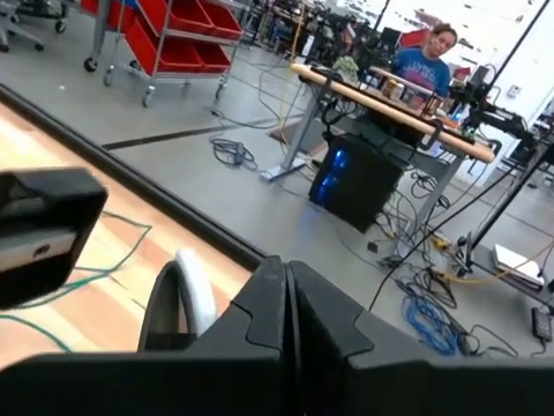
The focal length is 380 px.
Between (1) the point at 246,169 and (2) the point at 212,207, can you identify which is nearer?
(2) the point at 212,207

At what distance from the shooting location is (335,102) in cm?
246.2

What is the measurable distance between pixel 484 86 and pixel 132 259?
8.109 ft

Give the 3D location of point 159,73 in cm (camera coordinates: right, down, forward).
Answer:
(-94.5, -107.9, 293.0)

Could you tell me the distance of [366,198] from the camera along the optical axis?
2.43 meters

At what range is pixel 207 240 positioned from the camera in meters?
0.43

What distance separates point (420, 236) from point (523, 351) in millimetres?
881

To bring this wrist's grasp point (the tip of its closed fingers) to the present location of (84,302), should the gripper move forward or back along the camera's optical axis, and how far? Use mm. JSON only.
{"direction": "forward", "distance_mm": 187}

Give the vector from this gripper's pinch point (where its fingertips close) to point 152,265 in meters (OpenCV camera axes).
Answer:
(-0.127, 0.038, 0.255)

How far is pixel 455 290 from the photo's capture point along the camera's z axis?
227.2cm

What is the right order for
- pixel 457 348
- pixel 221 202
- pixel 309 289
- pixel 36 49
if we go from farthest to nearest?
pixel 36 49, pixel 221 202, pixel 457 348, pixel 309 289

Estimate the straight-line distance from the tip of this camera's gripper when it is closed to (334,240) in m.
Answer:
2.13

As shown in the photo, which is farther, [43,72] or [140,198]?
[43,72]

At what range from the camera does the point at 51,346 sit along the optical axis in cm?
25.4

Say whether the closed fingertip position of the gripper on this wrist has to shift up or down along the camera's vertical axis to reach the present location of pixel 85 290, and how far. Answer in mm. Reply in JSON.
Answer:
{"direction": "down", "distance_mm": 52}

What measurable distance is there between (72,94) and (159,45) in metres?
0.75

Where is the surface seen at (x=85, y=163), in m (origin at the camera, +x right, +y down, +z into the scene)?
(-0.253, -0.059, 0.474)

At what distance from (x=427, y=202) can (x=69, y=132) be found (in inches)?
91.61

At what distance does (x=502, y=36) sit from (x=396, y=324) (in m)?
4.05

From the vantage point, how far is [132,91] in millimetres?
3060

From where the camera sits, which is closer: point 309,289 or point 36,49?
point 309,289

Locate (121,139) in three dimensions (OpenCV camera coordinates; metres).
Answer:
(-0.976, -0.430, 2.270)

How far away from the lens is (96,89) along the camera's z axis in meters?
2.80

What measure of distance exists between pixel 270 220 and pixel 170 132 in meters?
1.09

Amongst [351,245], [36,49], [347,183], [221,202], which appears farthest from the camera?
[36,49]

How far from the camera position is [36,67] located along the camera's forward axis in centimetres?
271.6

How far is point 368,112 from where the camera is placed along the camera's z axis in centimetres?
243.0
